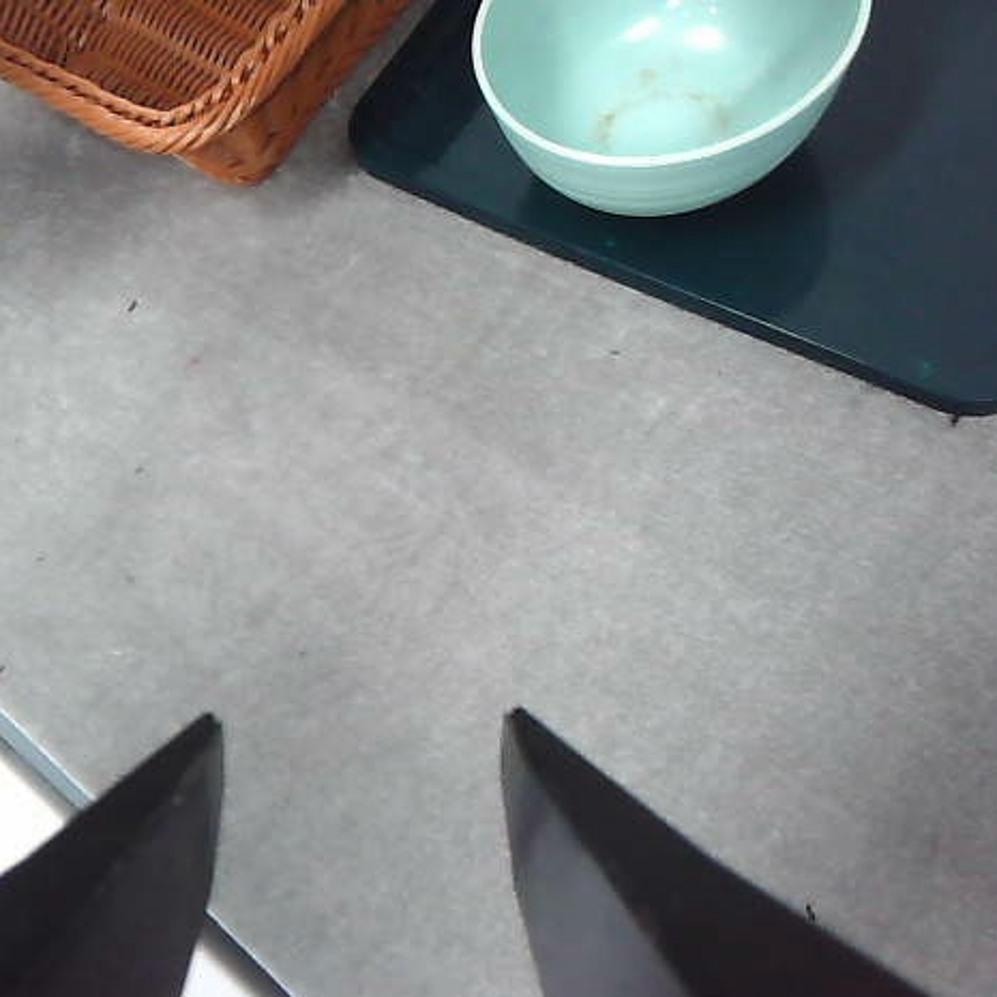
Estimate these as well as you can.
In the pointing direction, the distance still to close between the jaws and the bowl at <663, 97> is 28.8 cm.
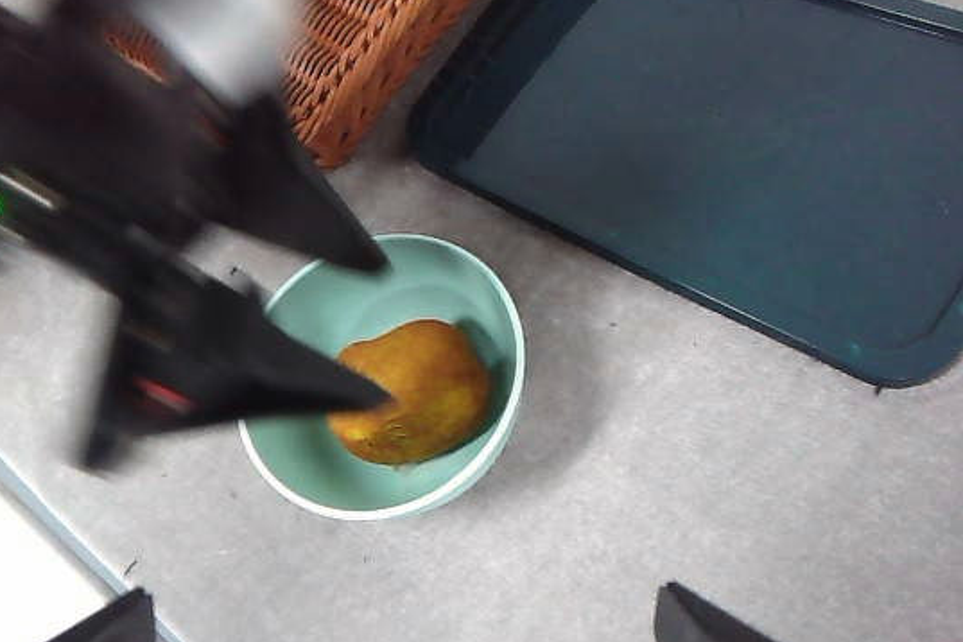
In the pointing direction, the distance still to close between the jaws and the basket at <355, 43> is 29.6 cm.
